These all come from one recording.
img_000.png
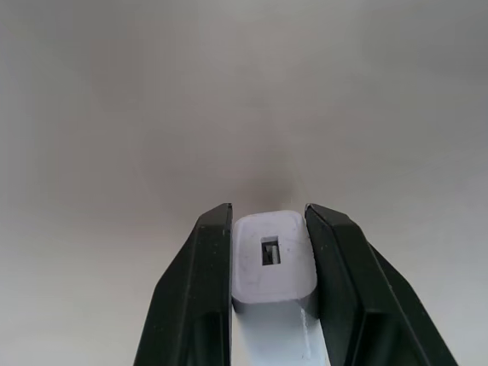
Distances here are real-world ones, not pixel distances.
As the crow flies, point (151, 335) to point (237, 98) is 6.8 centimeters.
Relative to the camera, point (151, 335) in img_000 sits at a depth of 6.1 centimeters.
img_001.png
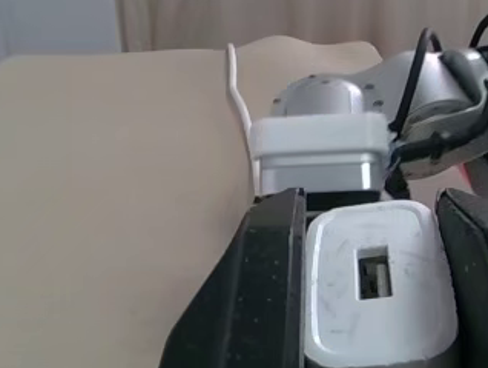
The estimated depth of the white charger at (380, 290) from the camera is 8.3 centimeters.
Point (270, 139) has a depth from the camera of 20.0 centimeters.
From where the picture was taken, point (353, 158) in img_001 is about 19.2 centimeters away.
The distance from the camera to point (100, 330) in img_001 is 30.7 centimeters.
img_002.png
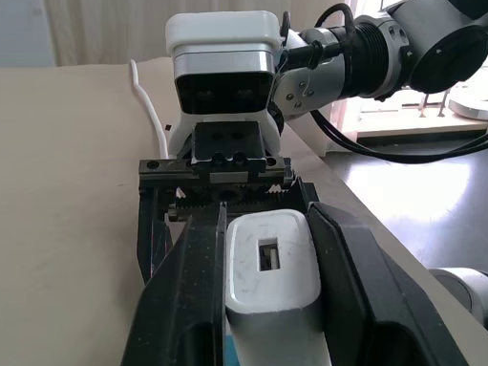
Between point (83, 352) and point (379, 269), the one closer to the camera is point (379, 269).
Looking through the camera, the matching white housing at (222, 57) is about 14.5 centimeters away.
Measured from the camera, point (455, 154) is 30.9 centimeters away.
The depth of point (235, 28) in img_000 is 9.3 centimeters.
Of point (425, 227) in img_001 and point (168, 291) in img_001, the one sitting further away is point (168, 291) in img_001.
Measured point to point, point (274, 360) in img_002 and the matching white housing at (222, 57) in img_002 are 10.8 centimeters apart.
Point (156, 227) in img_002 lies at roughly 17.5 centimeters from the camera.
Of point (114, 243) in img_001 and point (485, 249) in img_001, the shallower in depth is point (485, 249) in img_001.
